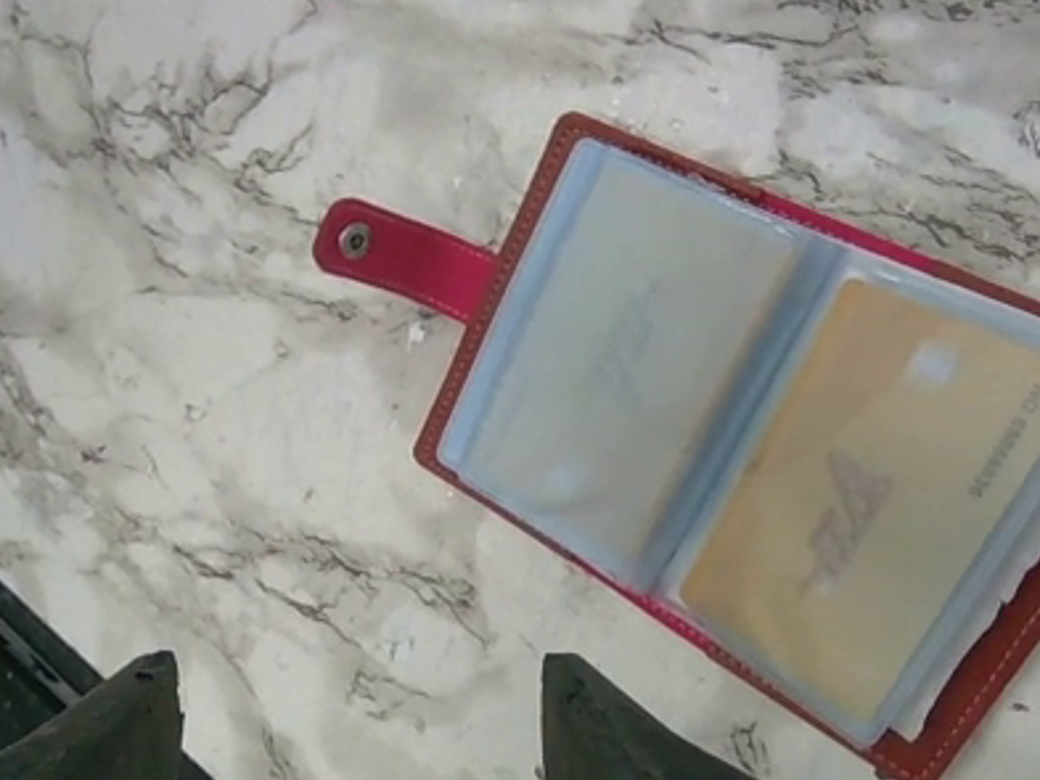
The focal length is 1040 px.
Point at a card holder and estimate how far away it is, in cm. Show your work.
Position in the image: (845, 458)
Endpoints: (593, 569), (829, 220)
Size in pixels = sqrt((829 - 593)^2 + (569 - 220)^2) = 421 px
Physical size ≈ 9.9 cm
Depth = focal length * physical size / size in pixels = 1040 * 9.9 / 421 = 24.5 cm
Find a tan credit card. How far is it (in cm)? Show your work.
Position in the image: (914, 419)
Endpoints: (760, 658), (973, 320)
Size in pixels = sqrt((973 - 760)^2 + (658 - 320)^2) = 400 px
Physical size ≈ 8.7 cm
Depth = focal length * physical size / size in pixels = 1040 * 8.7 / 400 = 22.6 cm
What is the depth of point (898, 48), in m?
0.228
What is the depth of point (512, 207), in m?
0.286
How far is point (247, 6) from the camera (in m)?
0.335
